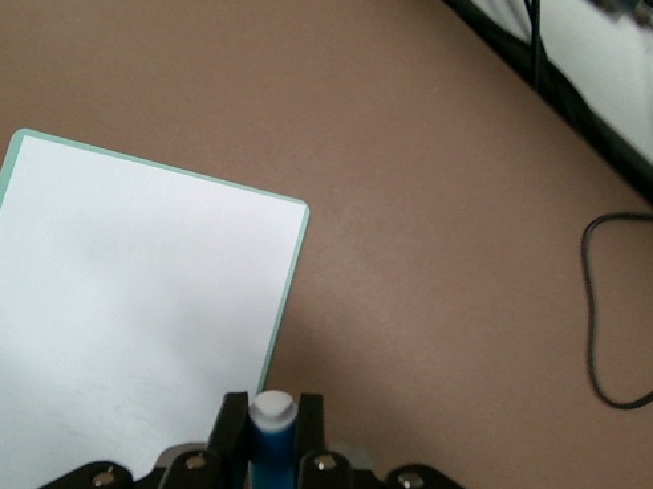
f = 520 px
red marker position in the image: no red marker visible
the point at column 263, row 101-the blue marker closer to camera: blue marker
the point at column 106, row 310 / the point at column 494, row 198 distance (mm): 283
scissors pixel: not in frame
